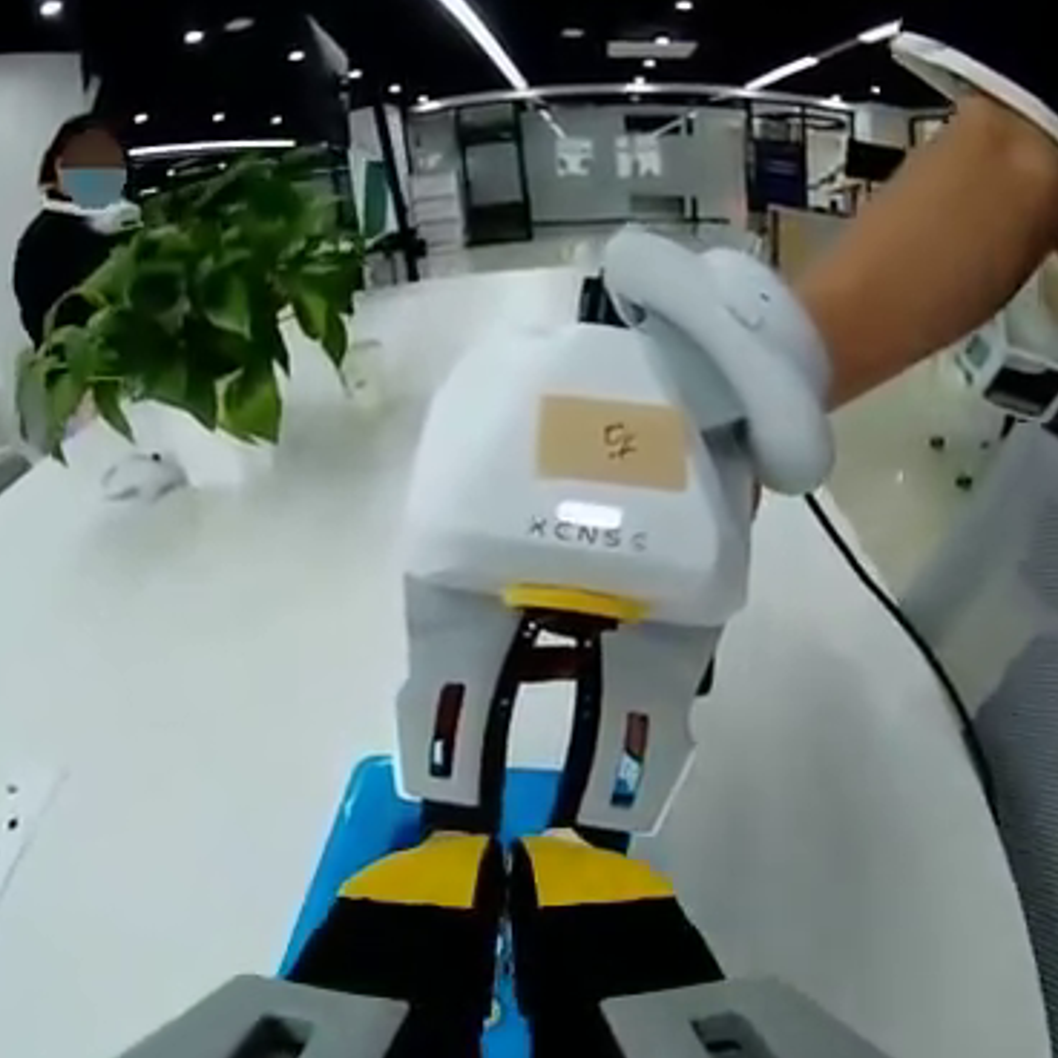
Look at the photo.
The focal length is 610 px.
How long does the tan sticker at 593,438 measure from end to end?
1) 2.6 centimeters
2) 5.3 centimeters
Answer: 1
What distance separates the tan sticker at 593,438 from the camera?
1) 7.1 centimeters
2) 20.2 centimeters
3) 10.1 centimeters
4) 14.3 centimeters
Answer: 3
